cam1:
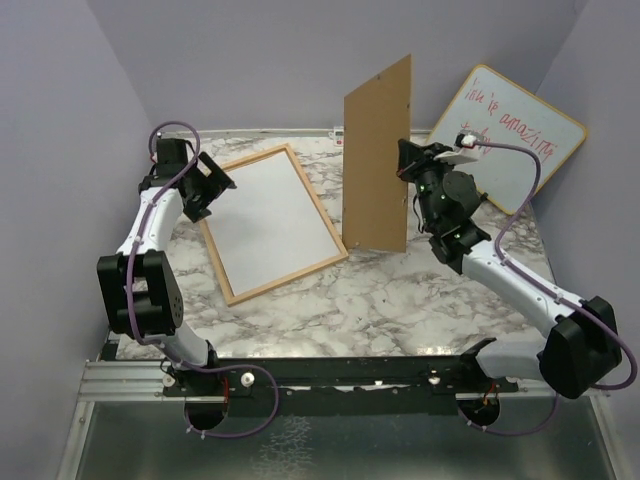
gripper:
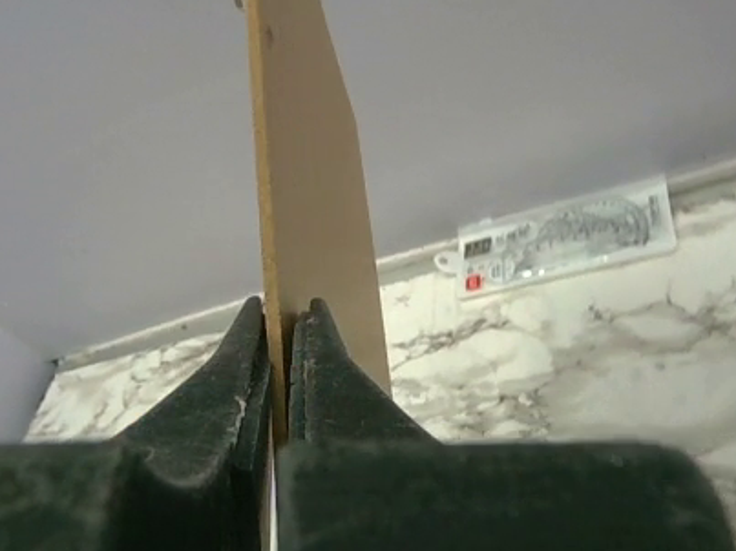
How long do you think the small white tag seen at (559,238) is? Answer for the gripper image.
19.1 centimetres
